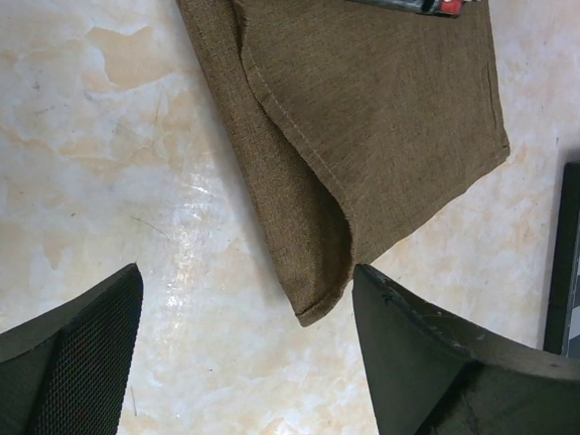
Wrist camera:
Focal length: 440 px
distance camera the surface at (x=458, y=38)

approximately 32.8 centimeters

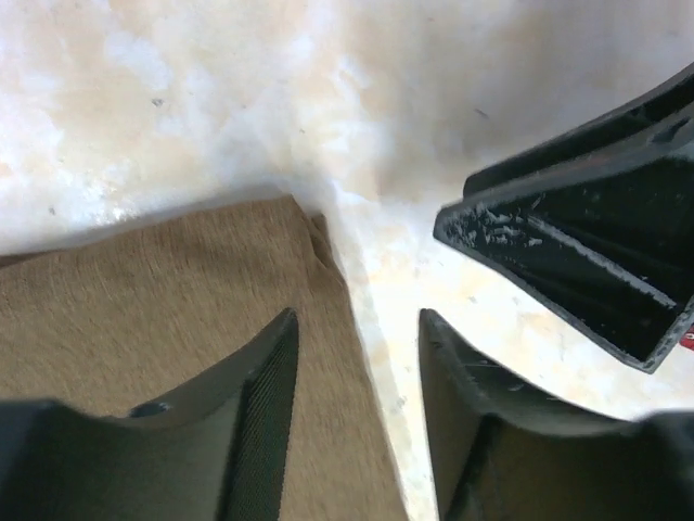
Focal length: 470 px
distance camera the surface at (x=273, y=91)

approximately 18.3 centimeters

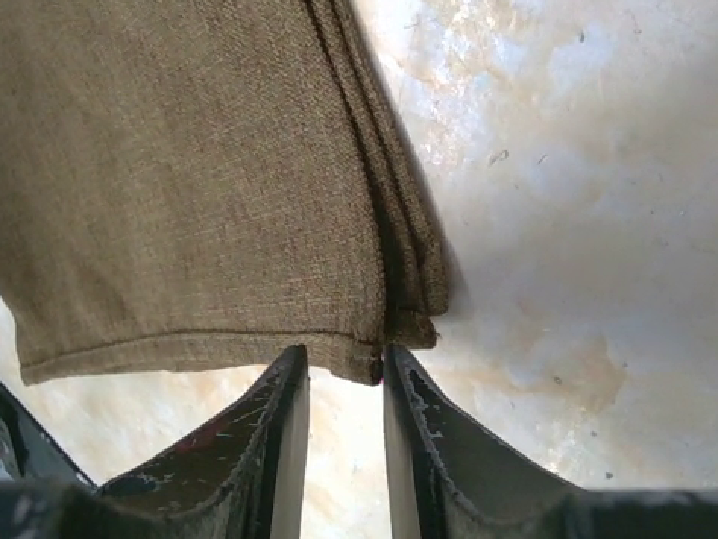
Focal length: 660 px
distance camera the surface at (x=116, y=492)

approximately 7.0 centimeters

